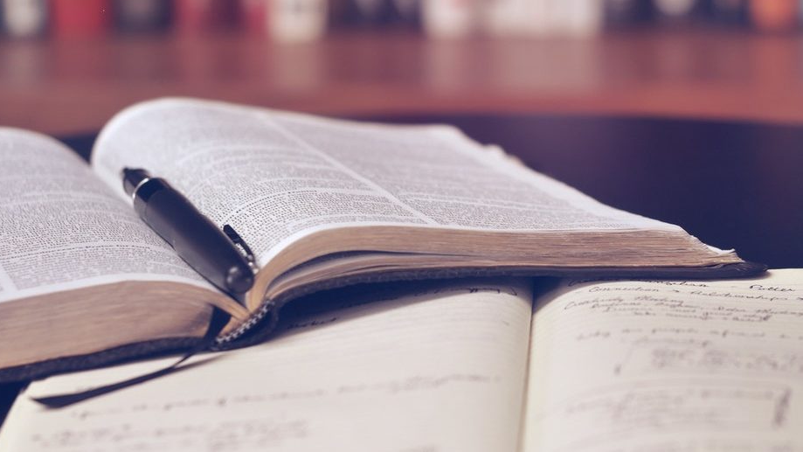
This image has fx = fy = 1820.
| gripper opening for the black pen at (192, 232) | 1.3 cm |
